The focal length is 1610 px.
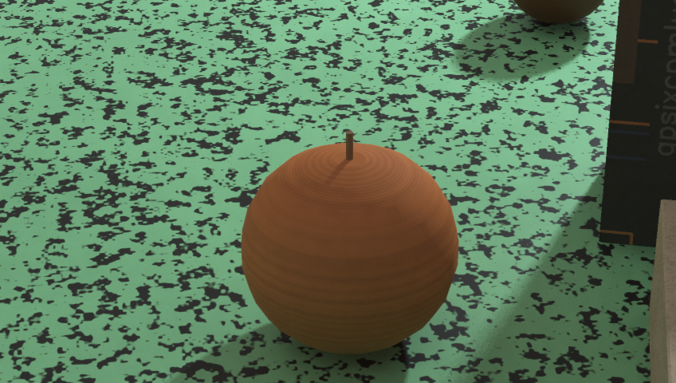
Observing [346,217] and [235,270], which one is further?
[235,270]

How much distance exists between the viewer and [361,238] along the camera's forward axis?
0.539 metres

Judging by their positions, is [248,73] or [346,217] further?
[248,73]

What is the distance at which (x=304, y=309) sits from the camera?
54.8 centimetres

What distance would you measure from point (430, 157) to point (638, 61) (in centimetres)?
13.2

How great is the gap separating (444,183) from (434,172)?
0.035 ft

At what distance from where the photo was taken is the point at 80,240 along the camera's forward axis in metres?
0.652

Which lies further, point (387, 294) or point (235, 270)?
point (235, 270)

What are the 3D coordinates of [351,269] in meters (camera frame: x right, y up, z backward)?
(0.004, -0.026, -0.539)

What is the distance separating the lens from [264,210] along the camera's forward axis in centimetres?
55.6

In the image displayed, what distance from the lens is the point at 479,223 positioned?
0.662 metres

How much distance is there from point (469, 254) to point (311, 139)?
11.9 cm

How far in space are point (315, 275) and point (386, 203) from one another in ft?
0.112

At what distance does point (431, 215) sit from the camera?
0.553 metres

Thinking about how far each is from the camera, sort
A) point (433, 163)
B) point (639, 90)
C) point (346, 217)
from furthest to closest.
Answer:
1. point (433, 163)
2. point (639, 90)
3. point (346, 217)

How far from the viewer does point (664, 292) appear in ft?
1.728

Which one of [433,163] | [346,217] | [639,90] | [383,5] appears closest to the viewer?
[346,217]

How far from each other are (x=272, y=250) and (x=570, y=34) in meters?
0.330

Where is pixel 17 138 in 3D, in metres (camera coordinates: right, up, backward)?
(-0.145, 0.024, -0.731)

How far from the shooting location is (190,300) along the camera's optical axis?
613mm

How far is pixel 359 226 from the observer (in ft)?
1.772

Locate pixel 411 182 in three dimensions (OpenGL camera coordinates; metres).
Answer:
(0.025, 0.003, -0.556)

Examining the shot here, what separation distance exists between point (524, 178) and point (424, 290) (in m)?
0.158
